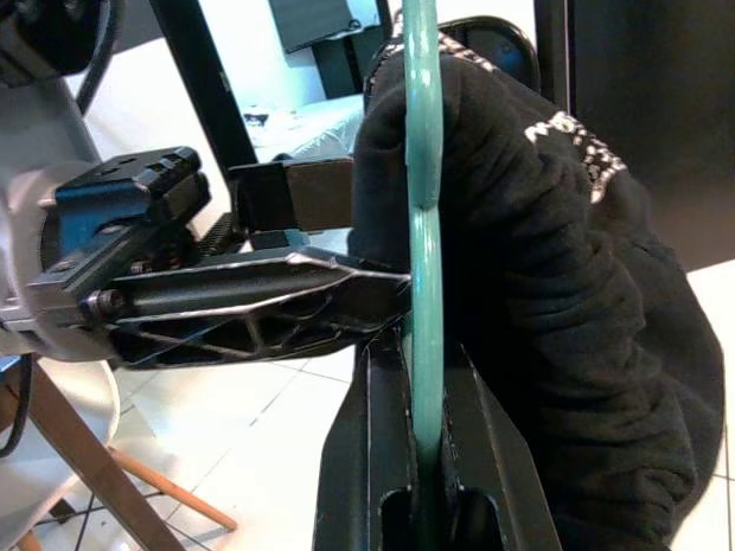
1. Taking the spot at (x=438, y=292) as the closer one, how much farther is the spot at (x=331, y=261)? Answer in inches.
approx. 1.0 inches
2. Work out how far the spot at (x=70, y=211) is from the camera's viewpoint. Answer in inches.
approx. 5.1 inches
3. Tell me how far into the scene the spot at (x=435, y=449) sits, measured from the camera. Answer in inches.
approx. 2.7 inches
4. is the spot at (x=125, y=475) behind the spot at (x=85, y=210) depth-wise
Answer yes or no.
yes
5. Estimate how far from the lens the spot at (x=218, y=283) is. Answer in inches.
approx. 3.9 inches
6. Length of the straight line joining the spot at (x=331, y=261) and the spot at (x=70, y=211)? Answer in inches.
approx. 3.2 inches
